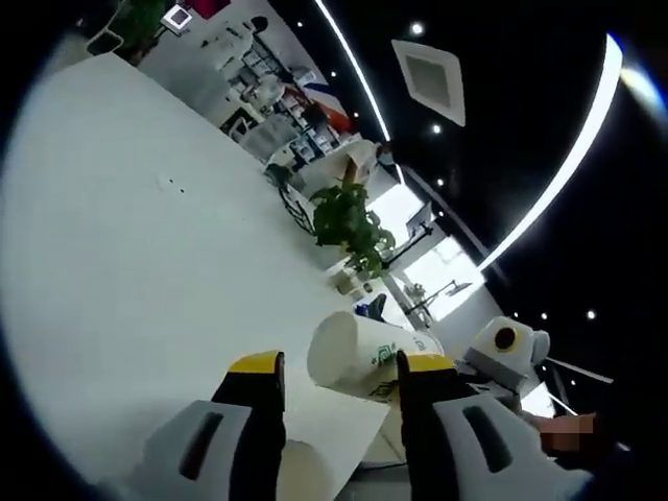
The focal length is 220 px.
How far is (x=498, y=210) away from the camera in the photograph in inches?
125.23

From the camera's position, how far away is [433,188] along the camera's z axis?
4999 millimetres

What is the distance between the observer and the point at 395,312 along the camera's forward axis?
1507 mm

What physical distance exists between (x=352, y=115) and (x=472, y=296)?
5720 mm

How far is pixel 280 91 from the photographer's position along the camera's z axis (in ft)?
9.482

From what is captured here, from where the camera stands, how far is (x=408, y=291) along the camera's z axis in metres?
4.068

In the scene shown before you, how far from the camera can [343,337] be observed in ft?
0.435

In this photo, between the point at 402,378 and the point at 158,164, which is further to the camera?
the point at 158,164

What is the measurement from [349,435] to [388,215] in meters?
5.901

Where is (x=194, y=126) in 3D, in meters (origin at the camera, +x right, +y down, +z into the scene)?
(-0.514, -0.441, 0.570)

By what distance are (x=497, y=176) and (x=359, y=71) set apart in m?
2.986

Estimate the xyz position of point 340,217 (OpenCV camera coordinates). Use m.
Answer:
(0.006, -0.112, 0.748)

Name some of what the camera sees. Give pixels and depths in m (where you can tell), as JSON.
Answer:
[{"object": "white desk", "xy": [125, 272]}, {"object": "cup", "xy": [360, 360], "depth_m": 0.117}, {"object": "plant", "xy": [355, 225], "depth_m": 0.728}, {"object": "ceiling light strips", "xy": [569, 157]}]

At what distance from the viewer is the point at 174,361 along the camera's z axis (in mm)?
170

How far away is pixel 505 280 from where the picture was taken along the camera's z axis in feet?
13.156

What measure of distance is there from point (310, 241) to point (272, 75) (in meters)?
3.571

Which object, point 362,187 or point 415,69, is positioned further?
point 415,69

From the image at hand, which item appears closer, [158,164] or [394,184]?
[158,164]
